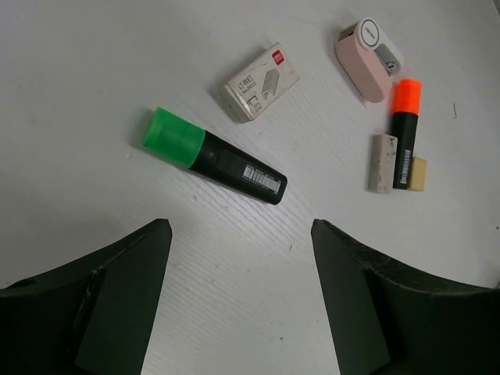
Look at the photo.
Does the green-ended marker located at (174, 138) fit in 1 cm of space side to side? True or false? false
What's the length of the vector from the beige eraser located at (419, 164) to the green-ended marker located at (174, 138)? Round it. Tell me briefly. Straight line: 24 cm.
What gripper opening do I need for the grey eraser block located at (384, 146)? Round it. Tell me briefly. Around 2 cm, I'd say.
